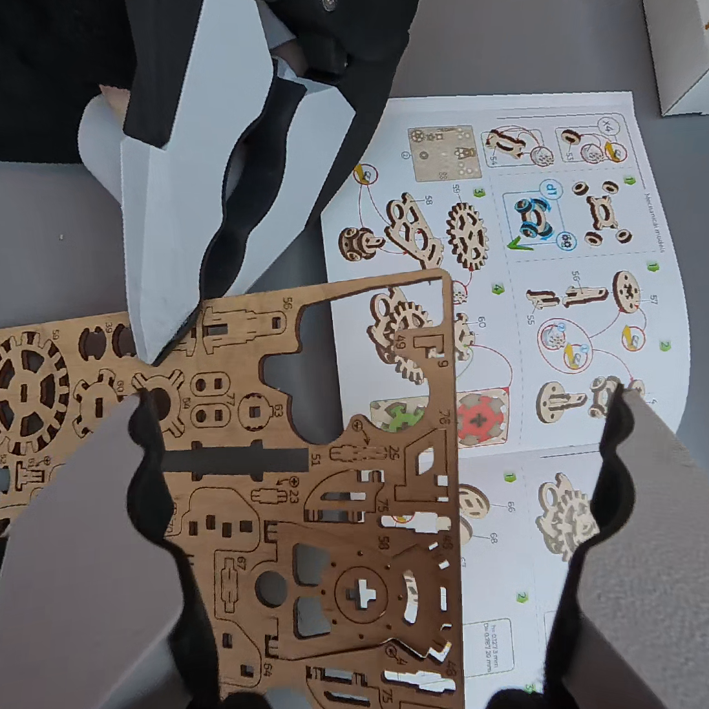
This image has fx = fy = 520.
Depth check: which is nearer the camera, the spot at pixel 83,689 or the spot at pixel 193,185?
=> The spot at pixel 83,689 is nearer the lens.
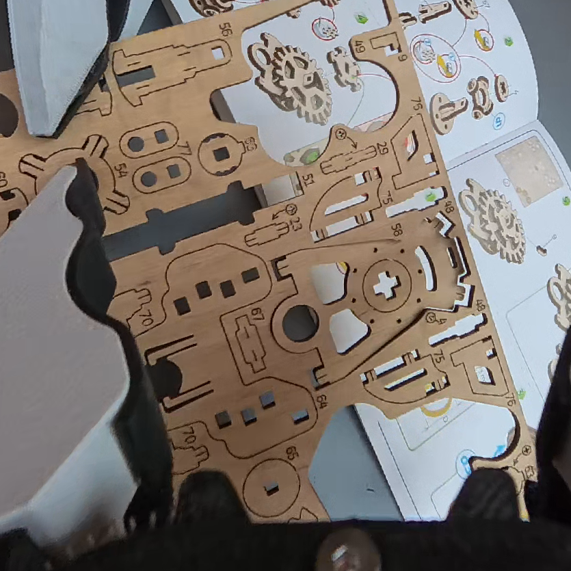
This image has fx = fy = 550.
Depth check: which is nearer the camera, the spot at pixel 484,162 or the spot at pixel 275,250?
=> The spot at pixel 275,250 is nearer the lens.
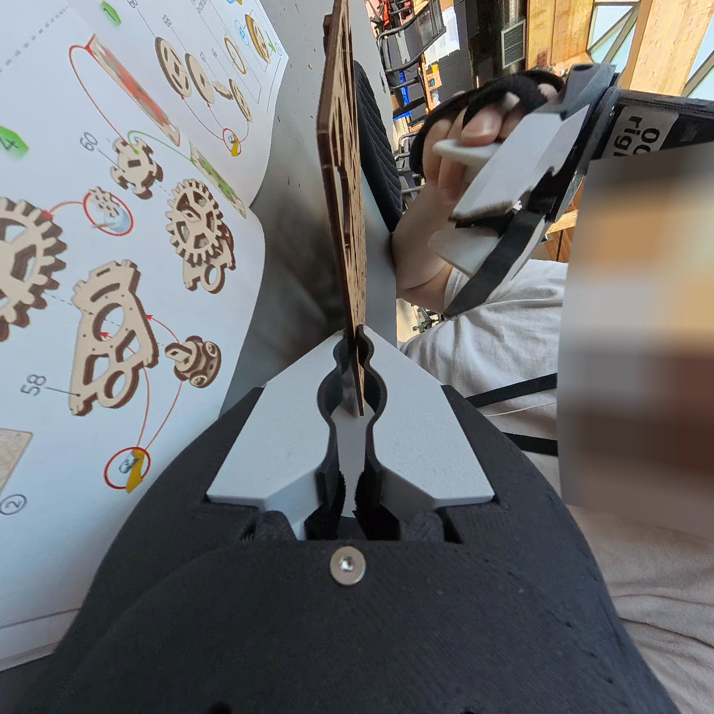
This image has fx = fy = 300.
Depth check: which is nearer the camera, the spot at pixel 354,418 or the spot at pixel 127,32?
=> The spot at pixel 127,32 is nearer the lens.
